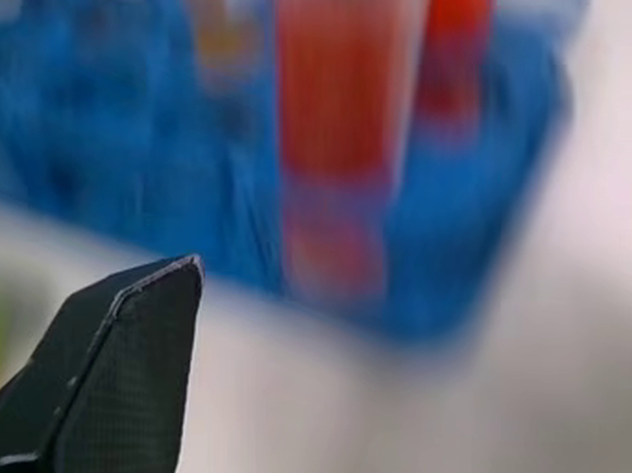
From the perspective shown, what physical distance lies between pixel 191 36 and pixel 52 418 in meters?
0.177

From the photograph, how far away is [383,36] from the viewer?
13.8cm

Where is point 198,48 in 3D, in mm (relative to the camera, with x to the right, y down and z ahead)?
(-33, -54, 219)

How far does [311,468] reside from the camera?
0.161 metres

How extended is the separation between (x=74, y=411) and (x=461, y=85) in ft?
0.513

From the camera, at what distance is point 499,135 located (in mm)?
193

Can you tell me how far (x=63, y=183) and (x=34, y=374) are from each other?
146mm

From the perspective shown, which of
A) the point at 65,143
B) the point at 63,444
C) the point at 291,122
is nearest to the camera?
the point at 63,444

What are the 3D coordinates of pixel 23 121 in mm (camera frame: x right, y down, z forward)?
(-75, -30, 197)

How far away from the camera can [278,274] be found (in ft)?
0.625

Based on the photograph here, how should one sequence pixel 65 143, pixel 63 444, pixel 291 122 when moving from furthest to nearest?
1. pixel 65 143
2. pixel 291 122
3. pixel 63 444

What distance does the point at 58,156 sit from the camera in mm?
201

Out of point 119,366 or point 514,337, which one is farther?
point 514,337

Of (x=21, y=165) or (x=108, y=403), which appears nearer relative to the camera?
(x=108, y=403)

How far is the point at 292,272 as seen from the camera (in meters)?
0.187

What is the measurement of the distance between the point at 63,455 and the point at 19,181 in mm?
166

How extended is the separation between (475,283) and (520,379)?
31 millimetres

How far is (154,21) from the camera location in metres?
0.231

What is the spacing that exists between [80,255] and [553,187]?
0.136 meters

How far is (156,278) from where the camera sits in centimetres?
9.0

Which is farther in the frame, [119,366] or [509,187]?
[509,187]

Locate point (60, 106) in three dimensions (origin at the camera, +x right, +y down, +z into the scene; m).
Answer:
(-0.067, -0.034, 0.201)

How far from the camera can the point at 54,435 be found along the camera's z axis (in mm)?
63
